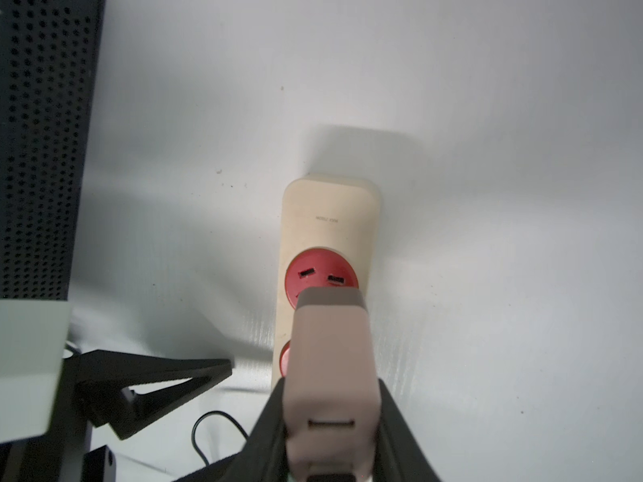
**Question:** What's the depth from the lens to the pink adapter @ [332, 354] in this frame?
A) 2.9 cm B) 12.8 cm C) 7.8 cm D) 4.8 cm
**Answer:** C

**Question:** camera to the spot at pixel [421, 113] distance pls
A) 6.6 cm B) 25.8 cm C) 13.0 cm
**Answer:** C

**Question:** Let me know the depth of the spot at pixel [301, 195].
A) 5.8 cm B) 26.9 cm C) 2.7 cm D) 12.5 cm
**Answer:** D

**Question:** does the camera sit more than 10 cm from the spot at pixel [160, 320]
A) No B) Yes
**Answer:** B

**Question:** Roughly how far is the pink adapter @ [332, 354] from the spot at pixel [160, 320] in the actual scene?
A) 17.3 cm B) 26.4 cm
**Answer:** A

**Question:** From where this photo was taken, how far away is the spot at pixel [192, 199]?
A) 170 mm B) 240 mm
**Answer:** A

